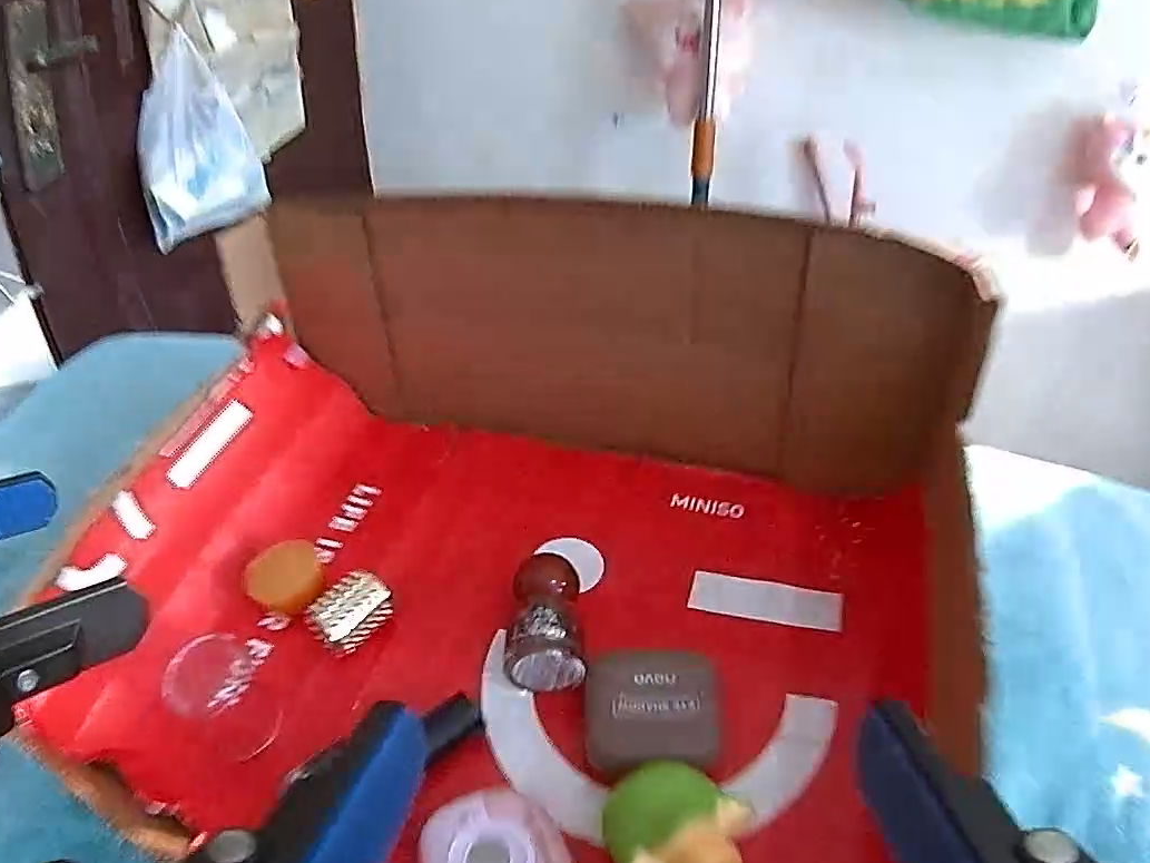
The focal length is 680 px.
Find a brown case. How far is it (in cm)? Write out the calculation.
Pixel: (652, 715)
Edges: (583, 716), (719, 708)
Span in the image = √((719 − 583)² + (716 − 708)²) = 136 px
True span ≈ 4.8 cm
Distance = focal length × true span / span in the image = 680 × 4.8 / 136 = 24.0 cm
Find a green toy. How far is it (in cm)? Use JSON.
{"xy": [675, 826], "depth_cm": 18.9}
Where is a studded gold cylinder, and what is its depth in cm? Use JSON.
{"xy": [352, 609], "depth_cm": 26.0}
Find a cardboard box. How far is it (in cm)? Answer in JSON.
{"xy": [636, 334], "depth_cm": 30.9}
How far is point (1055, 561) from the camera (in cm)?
31.6
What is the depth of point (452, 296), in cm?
32.0
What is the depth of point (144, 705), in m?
0.235
